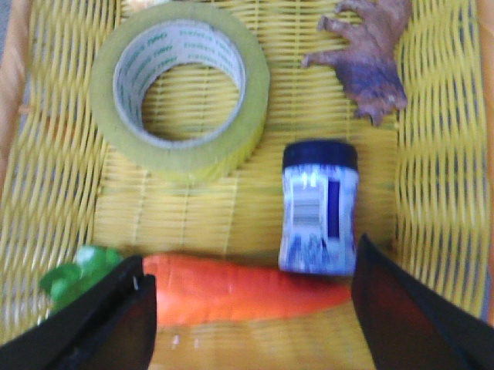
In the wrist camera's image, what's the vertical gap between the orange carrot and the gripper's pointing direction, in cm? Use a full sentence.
According to the wrist camera, the orange carrot sits relative to the claw's center line at 7.3 centimetres down.
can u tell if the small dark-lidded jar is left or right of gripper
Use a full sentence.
Relative to the end effector, the small dark-lidded jar falls on the right.
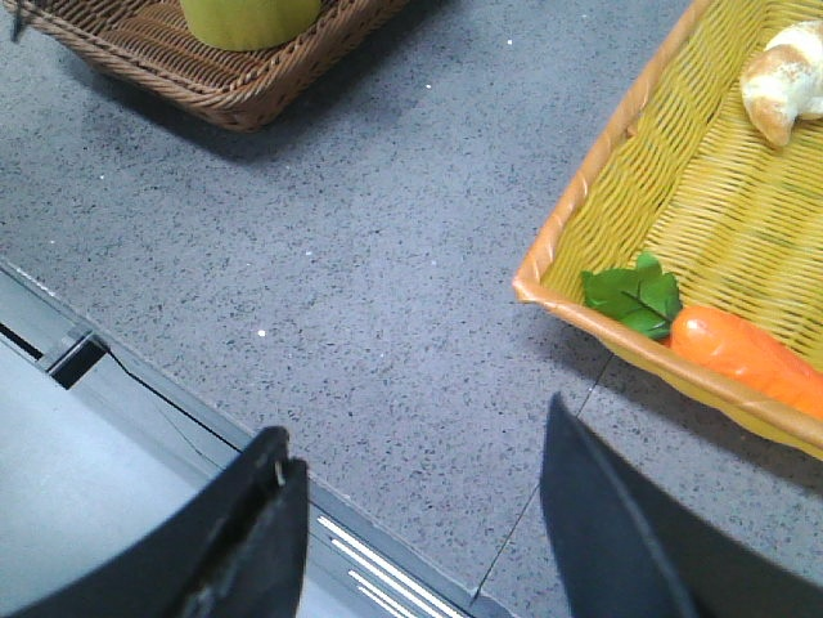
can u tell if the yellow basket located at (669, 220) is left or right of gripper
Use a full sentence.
Relative to the end effector, the yellow basket located at (669, 220) falls on the right.
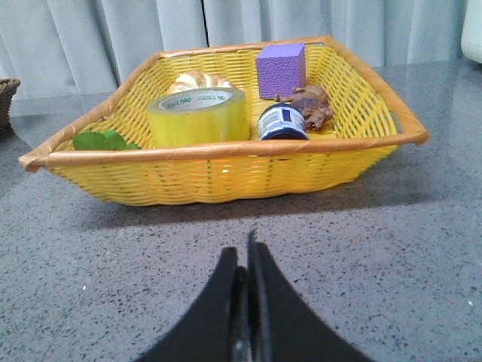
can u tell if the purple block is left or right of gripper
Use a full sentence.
Relative to the end effector, the purple block falls on the right.
